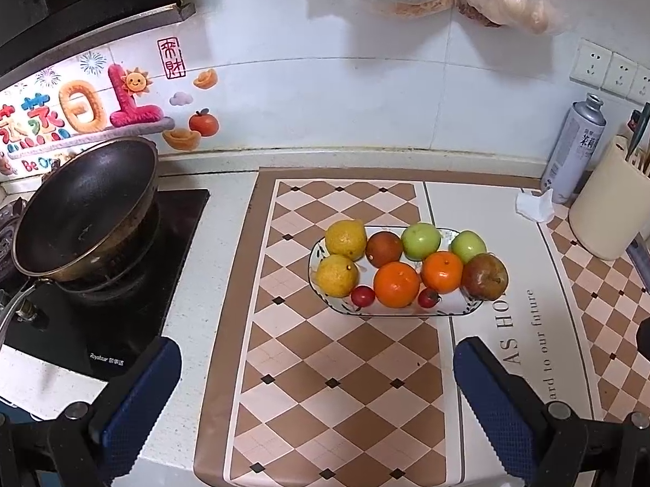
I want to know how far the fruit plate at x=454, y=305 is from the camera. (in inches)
17.8 inches

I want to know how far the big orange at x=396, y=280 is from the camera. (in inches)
17.3 inches

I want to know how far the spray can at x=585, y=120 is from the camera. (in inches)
17.5 inches

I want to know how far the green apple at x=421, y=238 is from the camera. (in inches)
18.8 inches

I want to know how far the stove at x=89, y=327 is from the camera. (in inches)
18.1 inches

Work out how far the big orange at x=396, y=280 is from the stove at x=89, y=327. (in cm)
49.9 centimetres

